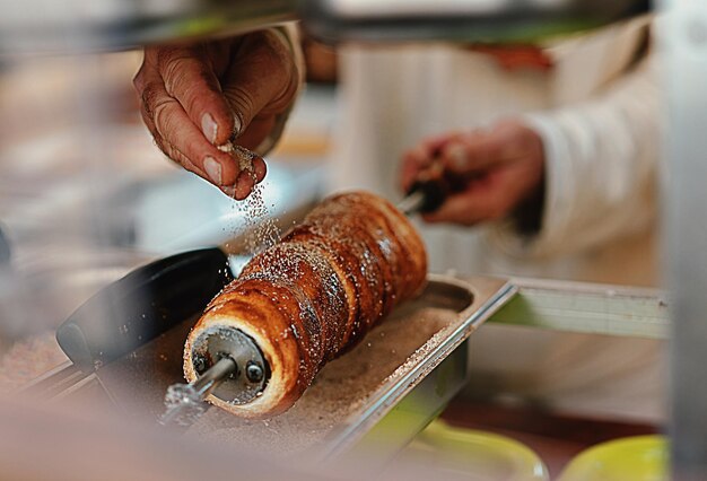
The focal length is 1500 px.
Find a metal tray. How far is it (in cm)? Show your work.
Location: (363, 418)
Edge pixels: (71, 394), (464, 360)
Span in the image = √((464 − 71)² + (394 − 360)²) = 394 px
Real span ≈ 30.0 cm
Distance from the camera = focal length × real span ÷ span in the image = 1500 × 30.0 ÷ 394 = 114.2 cm
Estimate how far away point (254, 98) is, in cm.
115.0
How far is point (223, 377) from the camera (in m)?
1.093
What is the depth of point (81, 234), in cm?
115.0
